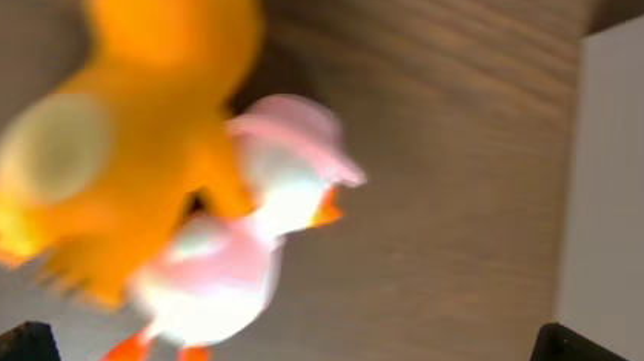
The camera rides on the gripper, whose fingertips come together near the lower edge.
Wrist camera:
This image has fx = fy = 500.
From where this photo was taken, how far away is the pink-white toy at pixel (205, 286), in inches? Round it. Answer in JSON. Answer: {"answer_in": 7}
Am I to the right of the pink-white toy, meaning I should slide left? Answer in JSON. Answer: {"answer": true}
